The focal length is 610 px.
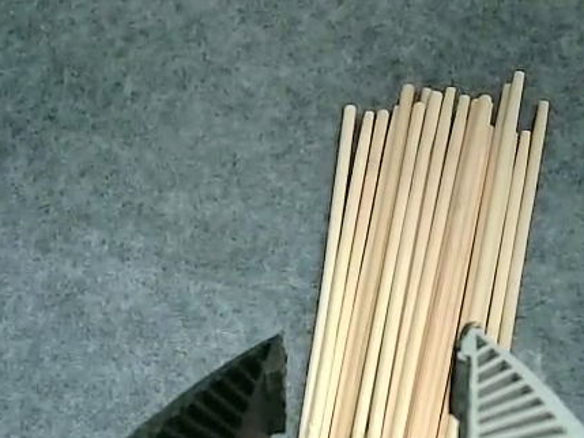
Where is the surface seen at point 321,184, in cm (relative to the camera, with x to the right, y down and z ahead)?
(1.4, -1.6, 27.8)

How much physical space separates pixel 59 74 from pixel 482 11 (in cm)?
19.6

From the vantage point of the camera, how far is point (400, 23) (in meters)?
0.283

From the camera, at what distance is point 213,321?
276 mm

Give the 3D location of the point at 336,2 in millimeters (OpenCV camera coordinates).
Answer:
(21, -98, 287)

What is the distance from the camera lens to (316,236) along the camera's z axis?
0.275m

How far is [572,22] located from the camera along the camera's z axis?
0.898 ft

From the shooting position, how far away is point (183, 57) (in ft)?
0.960

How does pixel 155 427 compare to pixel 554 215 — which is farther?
pixel 554 215

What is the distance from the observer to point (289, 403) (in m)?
0.268

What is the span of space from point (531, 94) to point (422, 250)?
8.5cm

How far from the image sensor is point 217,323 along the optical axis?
27.6 cm

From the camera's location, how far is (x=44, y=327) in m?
0.284

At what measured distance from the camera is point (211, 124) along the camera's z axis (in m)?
0.287

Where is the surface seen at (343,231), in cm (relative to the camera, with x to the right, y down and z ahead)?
(2.3, 0.6, 27.2)

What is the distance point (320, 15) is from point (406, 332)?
148 millimetres

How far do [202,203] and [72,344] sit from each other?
87mm

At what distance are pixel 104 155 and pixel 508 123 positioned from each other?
0.597 ft

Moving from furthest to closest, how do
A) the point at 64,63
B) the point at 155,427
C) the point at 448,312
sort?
the point at 64,63
the point at 448,312
the point at 155,427

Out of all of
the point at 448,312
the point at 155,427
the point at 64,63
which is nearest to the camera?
the point at 155,427

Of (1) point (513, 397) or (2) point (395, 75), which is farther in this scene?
(2) point (395, 75)

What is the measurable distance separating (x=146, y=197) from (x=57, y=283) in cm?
5.6
